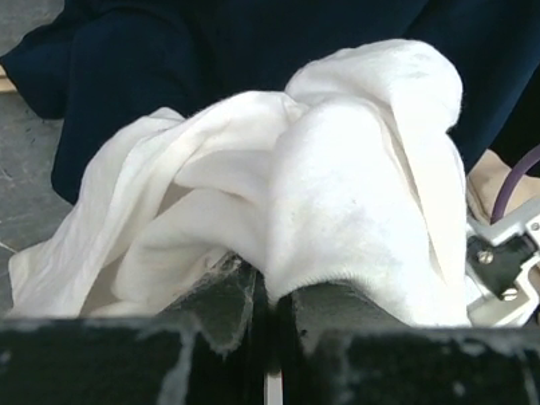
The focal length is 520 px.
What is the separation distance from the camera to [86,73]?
50.4 centimetres

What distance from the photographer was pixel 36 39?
53.7 centimetres

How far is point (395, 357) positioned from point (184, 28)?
54.0 centimetres

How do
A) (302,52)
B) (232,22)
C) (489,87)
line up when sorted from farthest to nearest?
1. (232,22)
2. (302,52)
3. (489,87)

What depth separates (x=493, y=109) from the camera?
0.333 meters

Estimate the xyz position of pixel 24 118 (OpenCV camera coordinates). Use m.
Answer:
(-0.255, -0.087, 0.543)

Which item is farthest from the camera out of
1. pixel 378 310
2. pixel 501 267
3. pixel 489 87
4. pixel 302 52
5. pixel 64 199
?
pixel 64 199

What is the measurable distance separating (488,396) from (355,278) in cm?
6.7

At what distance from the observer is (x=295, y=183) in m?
0.112

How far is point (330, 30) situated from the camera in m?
0.365

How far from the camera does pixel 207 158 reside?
14.6 cm

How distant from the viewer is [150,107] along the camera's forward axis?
0.536m

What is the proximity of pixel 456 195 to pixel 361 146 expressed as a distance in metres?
0.040

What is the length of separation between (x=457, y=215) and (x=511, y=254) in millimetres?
86

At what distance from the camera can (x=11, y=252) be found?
0.494 meters

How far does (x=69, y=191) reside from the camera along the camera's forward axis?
52.3 centimetres

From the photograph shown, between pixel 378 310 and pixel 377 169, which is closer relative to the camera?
pixel 378 310

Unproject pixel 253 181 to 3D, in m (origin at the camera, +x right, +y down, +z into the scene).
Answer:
(-0.004, -0.005, 0.125)

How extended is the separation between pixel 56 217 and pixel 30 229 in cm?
2.6

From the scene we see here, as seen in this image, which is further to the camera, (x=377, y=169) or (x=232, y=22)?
(x=232, y=22)

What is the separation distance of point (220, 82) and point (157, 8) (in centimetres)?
10.2

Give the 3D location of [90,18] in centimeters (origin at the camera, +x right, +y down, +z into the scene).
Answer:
(-19.4, -19.9, 55.2)

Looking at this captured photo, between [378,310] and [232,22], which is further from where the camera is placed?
[232,22]
